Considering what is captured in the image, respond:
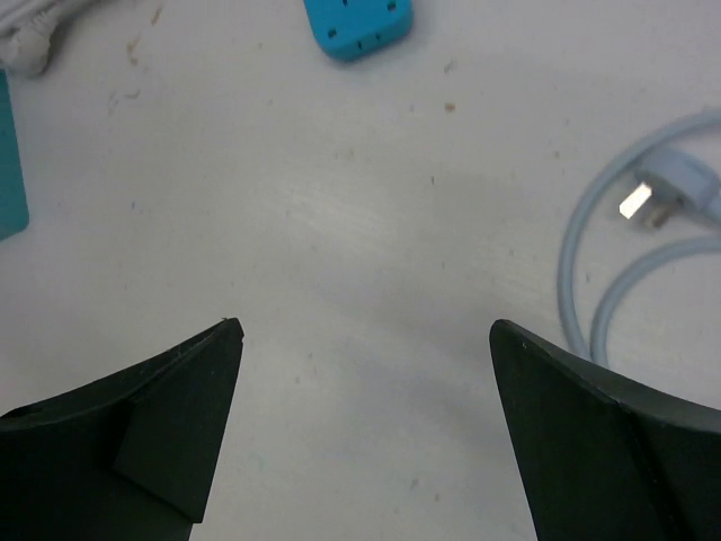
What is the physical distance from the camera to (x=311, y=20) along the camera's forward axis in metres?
0.278

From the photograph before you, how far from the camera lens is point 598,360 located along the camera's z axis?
0.779 ft

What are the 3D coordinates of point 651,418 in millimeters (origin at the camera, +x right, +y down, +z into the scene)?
(44, 22, 68)

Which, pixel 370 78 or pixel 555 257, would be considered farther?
pixel 370 78

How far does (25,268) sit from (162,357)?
1.174ft

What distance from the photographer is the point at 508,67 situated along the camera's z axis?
10.57 inches

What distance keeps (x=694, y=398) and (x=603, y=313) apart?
0.200 ft

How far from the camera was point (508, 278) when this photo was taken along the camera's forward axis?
259mm

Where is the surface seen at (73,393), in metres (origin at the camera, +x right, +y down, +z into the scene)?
(-0.058, 0.023, 0.086)

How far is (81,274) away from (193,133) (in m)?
0.145

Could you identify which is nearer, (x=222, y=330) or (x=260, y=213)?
(x=222, y=330)

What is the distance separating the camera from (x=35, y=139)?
37.7cm

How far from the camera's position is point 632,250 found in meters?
0.242

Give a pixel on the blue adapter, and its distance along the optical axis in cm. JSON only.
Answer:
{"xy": [358, 23], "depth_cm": 27.1}

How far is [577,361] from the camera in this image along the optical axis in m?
0.104

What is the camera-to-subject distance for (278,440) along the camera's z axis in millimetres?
292

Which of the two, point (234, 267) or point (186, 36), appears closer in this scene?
point (234, 267)

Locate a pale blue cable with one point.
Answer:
(665, 197)

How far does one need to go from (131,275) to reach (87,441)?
0.997 ft
